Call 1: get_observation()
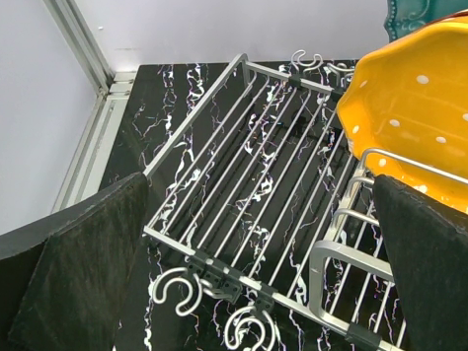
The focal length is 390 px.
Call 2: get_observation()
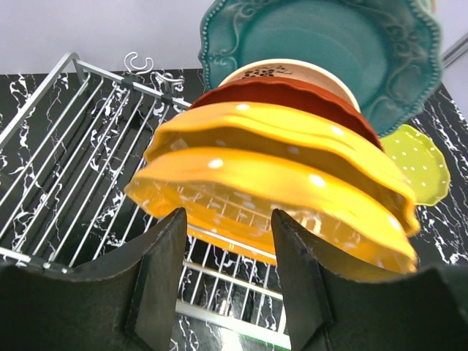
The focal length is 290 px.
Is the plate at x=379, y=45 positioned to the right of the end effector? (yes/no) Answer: Yes
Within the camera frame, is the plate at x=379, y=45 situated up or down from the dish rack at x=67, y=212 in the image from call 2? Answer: Up
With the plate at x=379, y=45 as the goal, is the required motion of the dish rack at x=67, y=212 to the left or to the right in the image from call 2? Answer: Right
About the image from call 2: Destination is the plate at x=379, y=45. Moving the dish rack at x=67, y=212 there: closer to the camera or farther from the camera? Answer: Closer
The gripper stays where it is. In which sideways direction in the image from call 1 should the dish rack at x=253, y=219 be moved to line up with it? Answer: Right
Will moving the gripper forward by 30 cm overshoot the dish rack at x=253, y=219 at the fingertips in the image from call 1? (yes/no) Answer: Yes
